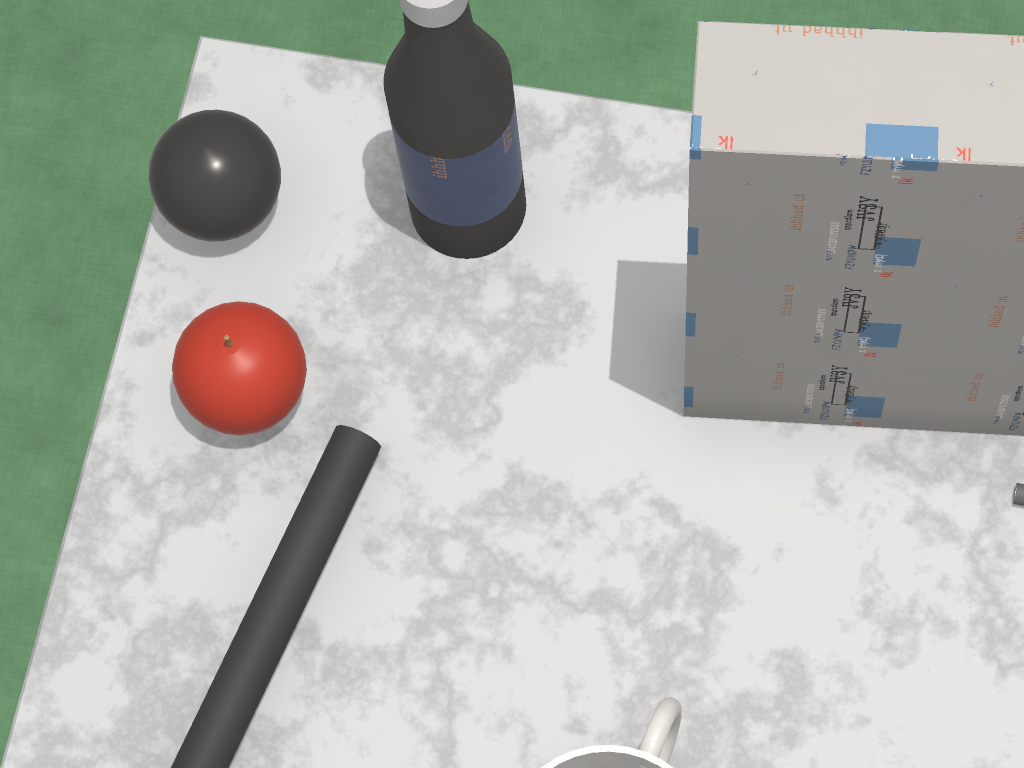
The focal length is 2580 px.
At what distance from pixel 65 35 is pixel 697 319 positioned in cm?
128.6

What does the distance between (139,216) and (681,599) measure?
1111 mm

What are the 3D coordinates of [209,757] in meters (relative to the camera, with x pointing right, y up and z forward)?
(-0.141, -0.175, 1.207)

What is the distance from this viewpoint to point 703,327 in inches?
46.13

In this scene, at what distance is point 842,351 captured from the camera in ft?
3.888

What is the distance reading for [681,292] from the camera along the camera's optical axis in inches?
51.42

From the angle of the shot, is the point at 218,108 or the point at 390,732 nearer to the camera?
the point at 390,732

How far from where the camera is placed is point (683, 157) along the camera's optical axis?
1333 millimetres

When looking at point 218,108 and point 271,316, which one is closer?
point 271,316

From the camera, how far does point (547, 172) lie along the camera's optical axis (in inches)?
52.54

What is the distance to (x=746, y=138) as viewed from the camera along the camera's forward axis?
100.5 cm

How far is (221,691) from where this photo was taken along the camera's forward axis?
121.8 cm

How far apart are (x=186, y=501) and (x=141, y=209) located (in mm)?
1010

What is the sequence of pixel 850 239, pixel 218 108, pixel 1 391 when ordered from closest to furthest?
pixel 850 239 < pixel 218 108 < pixel 1 391

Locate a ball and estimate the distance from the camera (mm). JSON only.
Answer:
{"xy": [214, 175], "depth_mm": 1274}

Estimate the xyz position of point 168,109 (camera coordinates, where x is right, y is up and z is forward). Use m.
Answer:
(-0.304, 0.243, 2.288)

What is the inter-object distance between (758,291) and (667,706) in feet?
0.617

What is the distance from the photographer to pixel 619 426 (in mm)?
1282
